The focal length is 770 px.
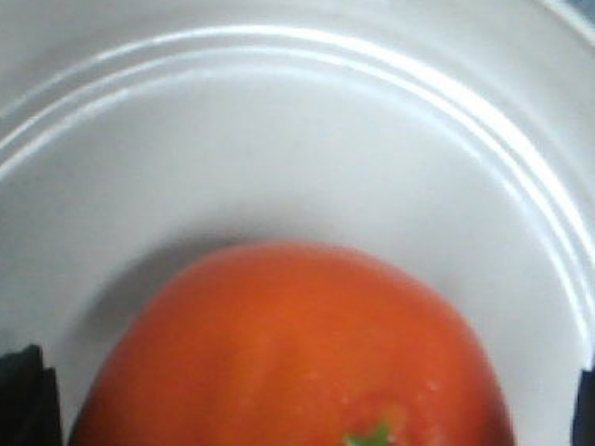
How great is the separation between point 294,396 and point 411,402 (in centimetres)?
1.6

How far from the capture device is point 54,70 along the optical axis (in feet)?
0.495

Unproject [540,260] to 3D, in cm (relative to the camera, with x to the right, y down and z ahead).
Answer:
(5.7, 0.9, 17.9)

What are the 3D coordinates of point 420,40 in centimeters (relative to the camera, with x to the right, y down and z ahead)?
(2.7, -4.0, 16.9)

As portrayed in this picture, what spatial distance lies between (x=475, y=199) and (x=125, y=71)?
0.272ft

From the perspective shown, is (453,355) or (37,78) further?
(37,78)

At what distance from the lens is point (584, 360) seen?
177 millimetres

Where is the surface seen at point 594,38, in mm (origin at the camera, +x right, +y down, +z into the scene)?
(62, -39, 161)

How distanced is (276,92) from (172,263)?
0.043 meters

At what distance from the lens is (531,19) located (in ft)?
0.535

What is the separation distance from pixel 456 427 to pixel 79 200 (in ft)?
0.285

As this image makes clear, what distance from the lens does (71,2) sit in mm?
143

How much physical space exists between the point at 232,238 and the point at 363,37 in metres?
0.052

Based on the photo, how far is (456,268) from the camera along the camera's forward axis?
176 mm

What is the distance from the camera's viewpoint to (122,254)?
156 mm

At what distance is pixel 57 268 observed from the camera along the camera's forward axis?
152 millimetres

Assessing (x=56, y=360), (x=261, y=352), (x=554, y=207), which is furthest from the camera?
(x=554, y=207)

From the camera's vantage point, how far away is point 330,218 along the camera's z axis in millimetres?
169

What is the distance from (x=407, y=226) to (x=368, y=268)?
56mm

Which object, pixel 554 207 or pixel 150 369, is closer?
pixel 150 369

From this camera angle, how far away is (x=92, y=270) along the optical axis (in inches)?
6.05

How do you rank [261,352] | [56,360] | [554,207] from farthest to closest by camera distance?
1. [554,207]
2. [56,360]
3. [261,352]

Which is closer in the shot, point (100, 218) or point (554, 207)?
point (100, 218)
